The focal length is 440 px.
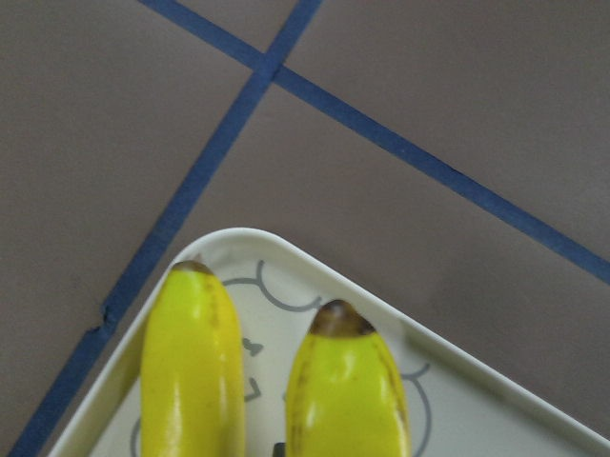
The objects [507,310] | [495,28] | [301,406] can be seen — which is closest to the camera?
[301,406]

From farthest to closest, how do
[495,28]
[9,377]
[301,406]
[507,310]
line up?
[495,28] → [507,310] → [9,377] → [301,406]

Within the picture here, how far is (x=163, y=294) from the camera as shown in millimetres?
155

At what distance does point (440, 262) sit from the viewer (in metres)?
0.198

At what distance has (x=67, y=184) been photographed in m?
0.188

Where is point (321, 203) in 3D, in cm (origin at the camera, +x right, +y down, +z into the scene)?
(0.7, -1.2, 19.7)

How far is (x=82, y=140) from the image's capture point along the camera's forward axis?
0.191 m

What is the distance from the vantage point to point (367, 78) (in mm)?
208

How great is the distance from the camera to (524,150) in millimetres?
210

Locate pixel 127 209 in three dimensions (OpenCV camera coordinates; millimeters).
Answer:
(-76, -9, 189)

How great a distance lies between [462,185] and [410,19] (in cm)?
8.5

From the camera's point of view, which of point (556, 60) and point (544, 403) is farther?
point (556, 60)

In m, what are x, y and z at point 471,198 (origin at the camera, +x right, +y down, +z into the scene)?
(0.076, -0.015, 0.204)

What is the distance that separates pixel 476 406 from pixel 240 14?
0.667ft

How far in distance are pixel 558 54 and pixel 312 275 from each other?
0.166m

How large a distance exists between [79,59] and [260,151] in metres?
0.090

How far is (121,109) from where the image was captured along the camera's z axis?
0.639ft

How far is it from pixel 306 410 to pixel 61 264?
0.119 metres

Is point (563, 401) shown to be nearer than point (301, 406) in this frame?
No

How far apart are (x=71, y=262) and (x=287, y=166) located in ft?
0.325

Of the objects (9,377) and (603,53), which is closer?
(9,377)

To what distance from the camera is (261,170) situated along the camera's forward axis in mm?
197

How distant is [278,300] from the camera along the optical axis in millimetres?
185
